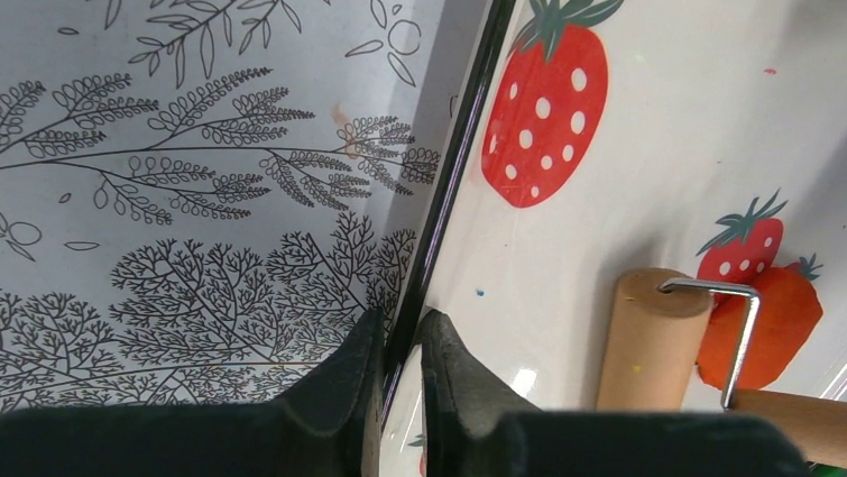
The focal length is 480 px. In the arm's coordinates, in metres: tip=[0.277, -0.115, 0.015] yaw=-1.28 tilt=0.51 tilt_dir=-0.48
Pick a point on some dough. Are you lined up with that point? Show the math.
Dough: at (779, 324)
Going straight down, the gripper lands at: (406, 318)
Offset right in the image ≈ 0.178 m
Offset up in the image ≈ -0.044 m
Image right, in the arm's axes = (cos(yaw), sin(yaw)) = (cos(-1.28), sin(-1.28)) = (0.287, -0.958)
Image up, in the arm's axes = (-sin(yaw), cos(yaw)) = (0.958, 0.287)
Move = offset right × image right + offset up × image up = 0.178 × (0.287, -0.958) + (-0.044) × (0.958, 0.287) = (0.009, -0.183) m
New position = tip + move = (0.277, -0.115) + (0.009, -0.183) = (0.286, -0.298) m
Distance to move = √(0.009² + (-0.183)²) = 0.183 m
Lined up (within 0.02 m)? 0.183 ≥ 0.02, so no
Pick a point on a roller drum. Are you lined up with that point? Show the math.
Roller drum: at (650, 340)
Going straight down, the gripper lands at: (406, 318)
Offset right in the image ≈ 0.084 m
Offset up in the image ≈ -0.018 m
Image right, in the arm's axes = (cos(yaw), sin(yaw)) = (cos(-1.28), sin(-1.28)) = (0.287, -0.958)
Image up, in the arm's axes = (-sin(yaw), cos(yaw)) = (0.958, 0.287)
Move = offset right × image right + offset up × image up = 0.084 × (0.287, -0.958) + (-0.018) × (0.958, 0.287) = (0.007, -0.086) m
New position = tip + move = (0.277, -0.115) + (0.007, -0.086) = (0.284, -0.201) m
Distance to move = √(0.007² + (-0.086)²) = 0.086 m
Lined up (within 0.02 m)? 0.086 ≥ 0.02, so no
